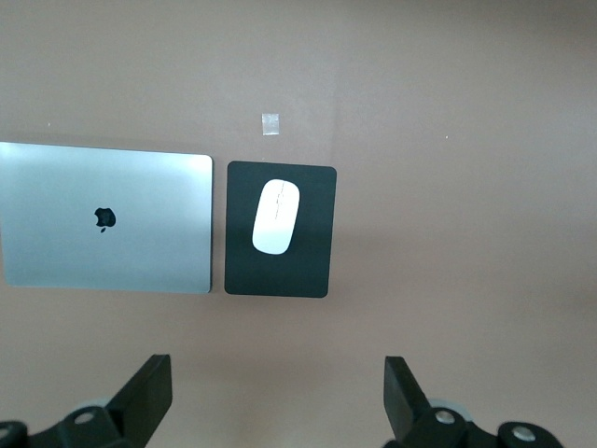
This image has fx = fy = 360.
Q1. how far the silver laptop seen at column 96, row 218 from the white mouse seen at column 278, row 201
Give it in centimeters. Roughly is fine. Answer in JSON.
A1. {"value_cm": 27}

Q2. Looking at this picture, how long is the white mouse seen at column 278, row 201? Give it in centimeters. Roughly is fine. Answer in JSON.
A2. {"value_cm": 11}

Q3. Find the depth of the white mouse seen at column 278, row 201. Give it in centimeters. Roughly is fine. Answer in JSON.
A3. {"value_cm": 53}

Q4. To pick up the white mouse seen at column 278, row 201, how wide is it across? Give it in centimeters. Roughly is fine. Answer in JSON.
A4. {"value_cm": 6}

